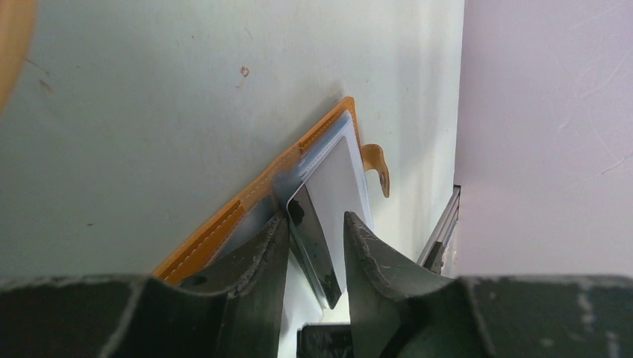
Question: From where this photo was taken, how far away is pixel column 592, row 322 in mm?
Answer: 31

Question: How far off is pixel column 307, row 287 from whoever took this picture in mm?
Answer: 182

Question: For this image, determine the depth of pixel column 51, row 135. Use mm.
Answer: 74

Question: Find the distance between pixel column 285, row 69 and the camera. Use mm.
Answer: 145

Question: Depth comparison between pixel column 482, row 342 and pixel column 39, row 263: which is farther?
Answer: pixel column 39, row 263

Question: What's the length of the vector from pixel column 39, row 263 to pixel column 51, row 135 in mm?
Answer: 30

Question: Depth to pixel column 12, row 213, please. Use mm.
Answer: 70

